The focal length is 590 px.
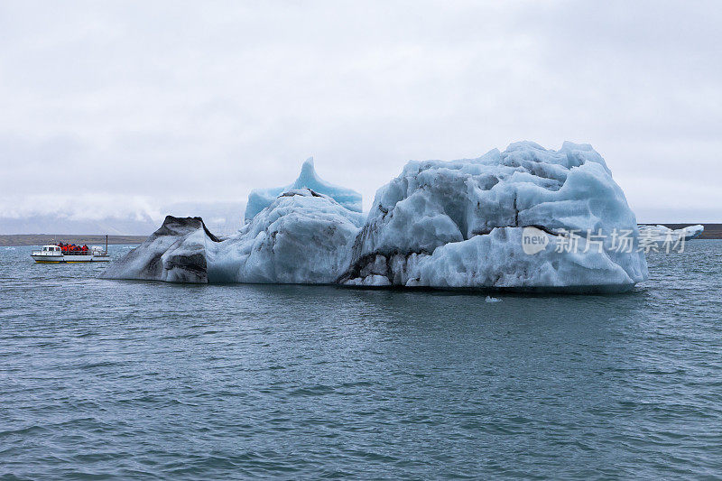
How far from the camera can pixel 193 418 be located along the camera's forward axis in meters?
11.0

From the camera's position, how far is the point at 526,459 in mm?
8992

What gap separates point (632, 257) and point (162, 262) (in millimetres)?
30178

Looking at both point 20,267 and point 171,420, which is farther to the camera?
point 20,267

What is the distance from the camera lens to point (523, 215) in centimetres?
2870

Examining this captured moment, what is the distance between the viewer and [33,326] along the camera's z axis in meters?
22.1

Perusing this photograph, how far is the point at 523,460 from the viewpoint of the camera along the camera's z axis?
8.95m

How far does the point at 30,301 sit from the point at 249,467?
26.4 metres

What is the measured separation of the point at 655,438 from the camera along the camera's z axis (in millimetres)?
9750

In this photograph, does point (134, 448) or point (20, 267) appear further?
point (20, 267)

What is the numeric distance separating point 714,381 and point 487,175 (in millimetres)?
19652

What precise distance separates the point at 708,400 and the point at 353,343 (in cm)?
948

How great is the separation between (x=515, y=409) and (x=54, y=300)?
90.0 ft

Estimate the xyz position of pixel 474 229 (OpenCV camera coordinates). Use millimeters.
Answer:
(5787, -553, 30203)

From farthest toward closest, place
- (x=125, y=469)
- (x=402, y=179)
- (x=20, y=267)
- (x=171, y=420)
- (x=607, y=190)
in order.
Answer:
1. (x=20, y=267)
2. (x=402, y=179)
3. (x=607, y=190)
4. (x=171, y=420)
5. (x=125, y=469)

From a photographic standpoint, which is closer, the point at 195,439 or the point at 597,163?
the point at 195,439

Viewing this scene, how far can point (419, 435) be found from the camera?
1004 centimetres

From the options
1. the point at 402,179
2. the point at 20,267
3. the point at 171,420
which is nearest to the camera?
the point at 171,420

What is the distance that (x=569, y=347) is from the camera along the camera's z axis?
16.7 metres

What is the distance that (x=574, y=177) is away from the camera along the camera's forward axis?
92.6 ft

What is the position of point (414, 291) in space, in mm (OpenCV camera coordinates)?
(2901, 2779, 31938)

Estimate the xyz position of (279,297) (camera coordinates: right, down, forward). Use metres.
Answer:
(-4.24, 2.95, 30.72)

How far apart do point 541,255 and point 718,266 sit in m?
37.9
